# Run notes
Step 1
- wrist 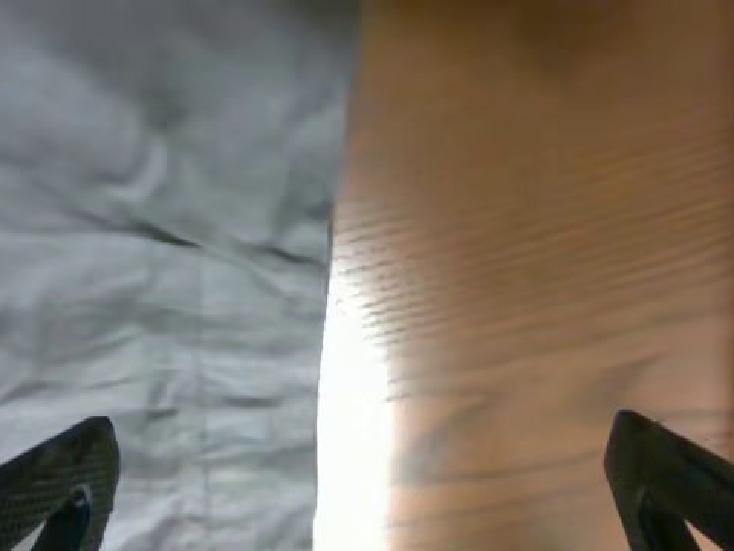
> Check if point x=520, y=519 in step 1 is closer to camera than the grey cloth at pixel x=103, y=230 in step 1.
no
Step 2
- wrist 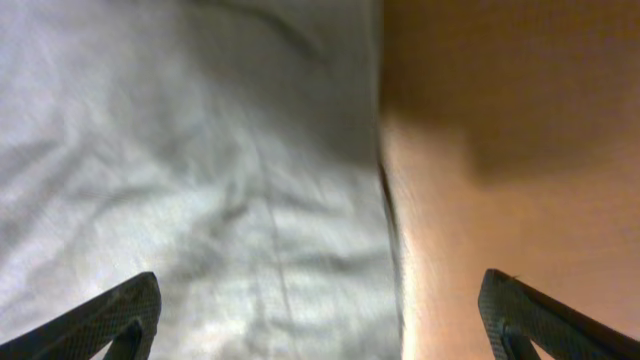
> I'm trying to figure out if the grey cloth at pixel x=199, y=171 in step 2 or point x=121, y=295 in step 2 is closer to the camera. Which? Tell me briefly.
The nearer one is point x=121, y=295 in step 2.
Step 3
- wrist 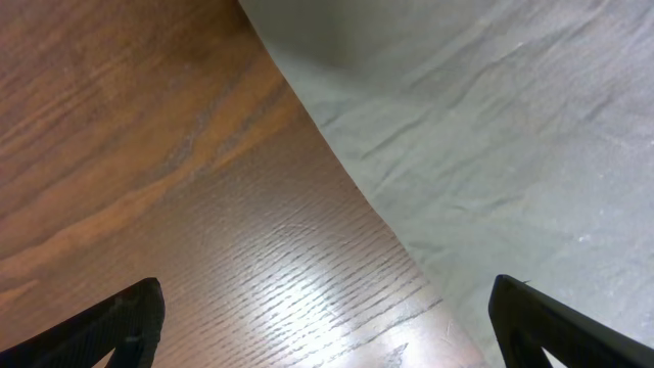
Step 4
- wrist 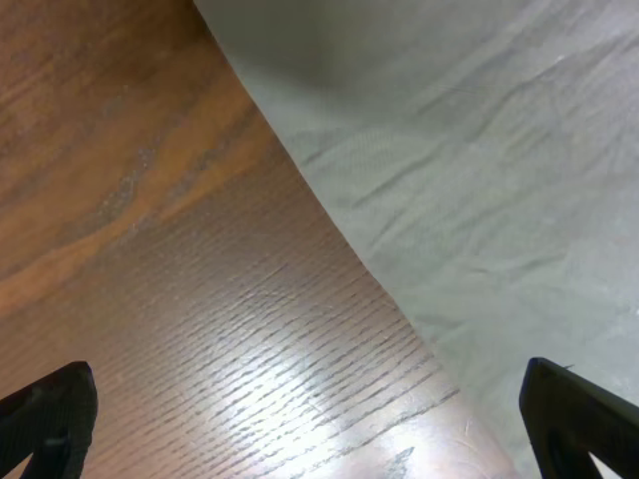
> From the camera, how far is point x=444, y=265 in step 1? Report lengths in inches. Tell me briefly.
That's 7.4 inches.
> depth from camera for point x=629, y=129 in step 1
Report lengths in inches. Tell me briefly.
The depth is 6.8 inches.
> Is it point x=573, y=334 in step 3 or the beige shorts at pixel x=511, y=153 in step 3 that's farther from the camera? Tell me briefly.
The beige shorts at pixel x=511, y=153 in step 3 is the farther one.
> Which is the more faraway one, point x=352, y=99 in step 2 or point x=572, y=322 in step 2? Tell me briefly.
That's point x=352, y=99 in step 2.
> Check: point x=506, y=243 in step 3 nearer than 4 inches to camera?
no
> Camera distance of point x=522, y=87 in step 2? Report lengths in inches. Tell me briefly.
Maybe 4.1 inches.
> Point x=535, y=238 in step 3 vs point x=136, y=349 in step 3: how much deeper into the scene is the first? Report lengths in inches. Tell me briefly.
Approximately 5.0 inches.
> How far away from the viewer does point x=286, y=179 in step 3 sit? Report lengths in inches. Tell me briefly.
Estimated at 8.3 inches.
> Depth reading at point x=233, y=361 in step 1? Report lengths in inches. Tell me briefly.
Close to 7.7 inches.
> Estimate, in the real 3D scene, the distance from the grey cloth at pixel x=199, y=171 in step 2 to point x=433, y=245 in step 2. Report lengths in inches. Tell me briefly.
The distance is about 3.9 inches.
